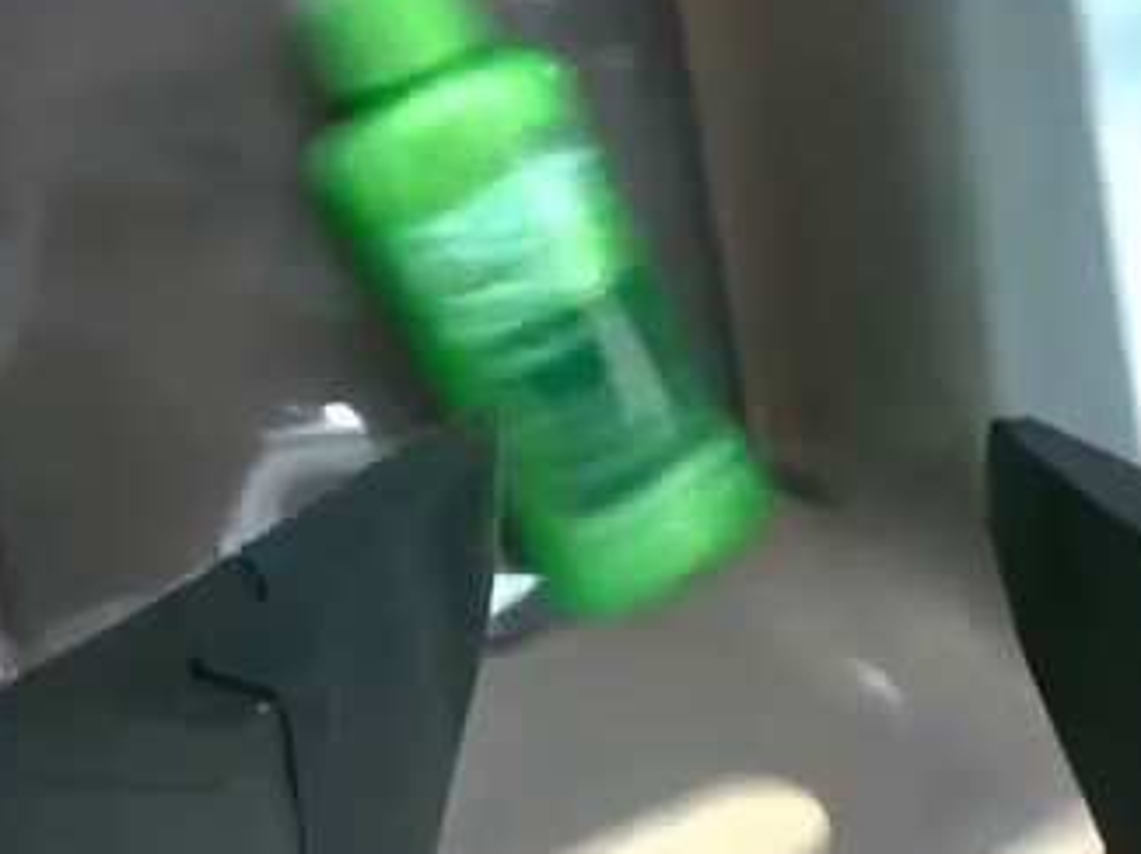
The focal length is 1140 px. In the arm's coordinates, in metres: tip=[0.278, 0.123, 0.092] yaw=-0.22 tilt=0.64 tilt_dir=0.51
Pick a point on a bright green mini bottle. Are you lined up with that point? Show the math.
Bright green mini bottle: at (530, 379)
Where the gripper would land if it went straight down: (533, 424)
Gap right in the picture: about 0.000 m
Gap up in the picture: about 0.006 m
Picture right, in the arm's axes = (cos(yaw), sin(yaw)) = (cos(-0.22), sin(-0.22)) = (0.976, -0.218)
Picture up, in the arm's axes = (-sin(yaw), cos(yaw)) = (0.218, 0.976)
Move = gap right * picture right + gap up * picture up = 0.000 * (0.976, -0.218) + 0.006 * (0.218, 0.976) = (0.001, 0.006) m
New position = tip + move = (0.278, 0.123) + (0.001, 0.006) = (0.279, 0.129) m
Length of the move = sqrt(0.001^2 + 0.006^2) = 0.006 m
Lined up (within 0.02 m)? 0.006 < 0.02, so yes
